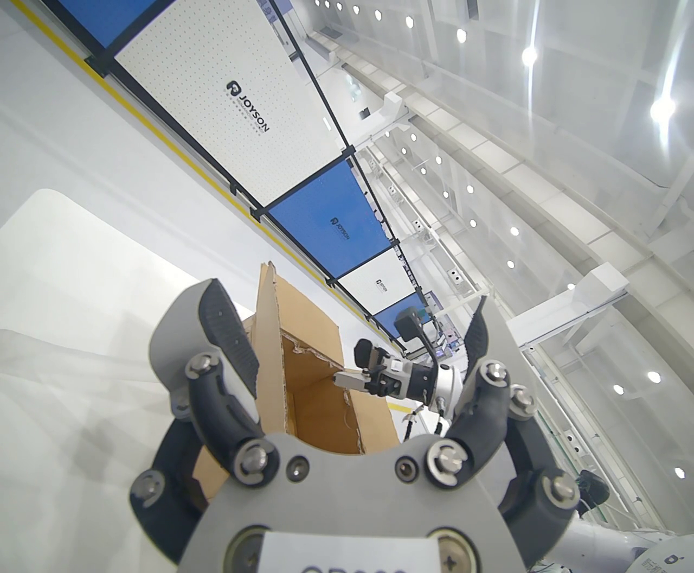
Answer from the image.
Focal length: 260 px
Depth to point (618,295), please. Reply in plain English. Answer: It's about 5.67 meters away.
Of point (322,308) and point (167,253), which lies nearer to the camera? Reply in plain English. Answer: It looks like point (167,253) is nearer.
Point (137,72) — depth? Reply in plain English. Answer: 1.52 meters from the camera.
